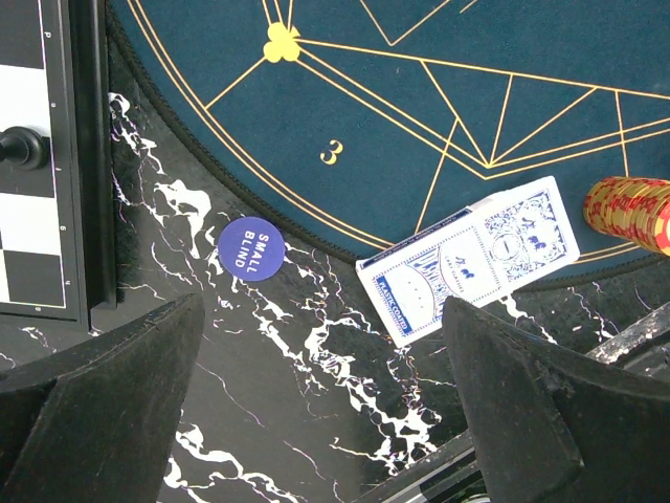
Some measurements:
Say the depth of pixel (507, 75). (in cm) Close to 26.4 centimetres.
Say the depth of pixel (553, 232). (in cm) Close to 27.8 centimetres.
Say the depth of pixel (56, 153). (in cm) Close to 23.5 centimetres.
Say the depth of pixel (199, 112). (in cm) Close to 26.6 centimetres.
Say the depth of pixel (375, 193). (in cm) Close to 28.4 centimetres.
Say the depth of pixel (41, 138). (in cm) Close to 23.1 centimetres.
